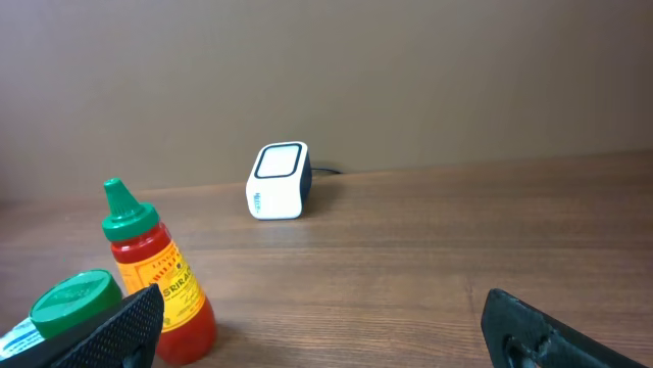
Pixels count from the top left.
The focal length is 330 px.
Q1. After going 80 mm forward, am I still short of the bottle at <148, 257>?
A1. yes

Q2. Tell me if the bottle at <148, 257> is further right than the fingers.
A2. no

